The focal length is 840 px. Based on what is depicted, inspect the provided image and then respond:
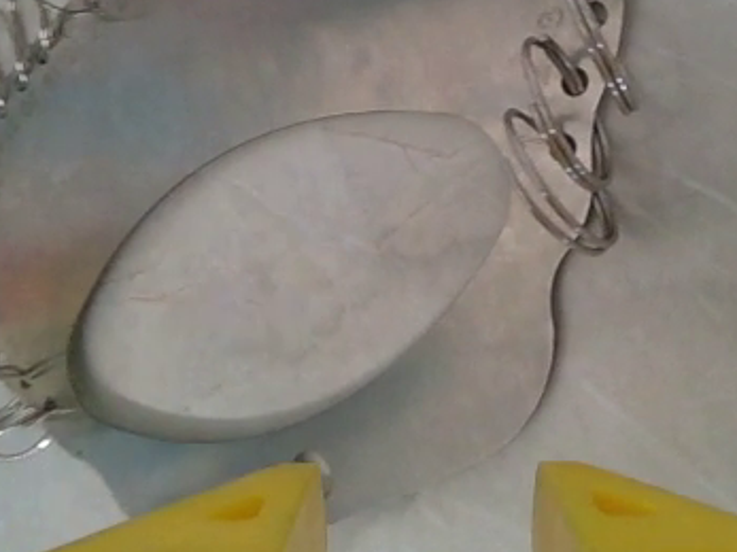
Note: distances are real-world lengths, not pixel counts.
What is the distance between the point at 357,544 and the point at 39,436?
9.4 cm

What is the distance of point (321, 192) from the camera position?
0.496 ft

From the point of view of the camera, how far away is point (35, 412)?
0.685 ft

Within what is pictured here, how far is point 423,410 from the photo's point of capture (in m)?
0.144

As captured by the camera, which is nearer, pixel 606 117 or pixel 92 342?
pixel 606 117

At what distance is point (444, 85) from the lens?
13.4 cm

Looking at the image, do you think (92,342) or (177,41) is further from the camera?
(92,342)

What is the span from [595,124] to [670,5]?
2.0 cm

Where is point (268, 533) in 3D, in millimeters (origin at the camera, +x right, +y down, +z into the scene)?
(-9, 23, 77)

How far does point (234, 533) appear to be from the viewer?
3.06 inches

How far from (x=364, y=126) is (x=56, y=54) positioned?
8.8cm

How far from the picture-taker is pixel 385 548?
0.502ft

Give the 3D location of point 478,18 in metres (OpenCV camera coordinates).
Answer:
(0.018, -0.041, 0.129)

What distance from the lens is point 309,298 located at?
156mm

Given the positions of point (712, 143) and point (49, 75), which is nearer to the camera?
point (712, 143)

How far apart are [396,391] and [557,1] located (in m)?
0.071

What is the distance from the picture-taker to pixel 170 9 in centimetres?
16.8

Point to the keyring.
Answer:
[255,41]
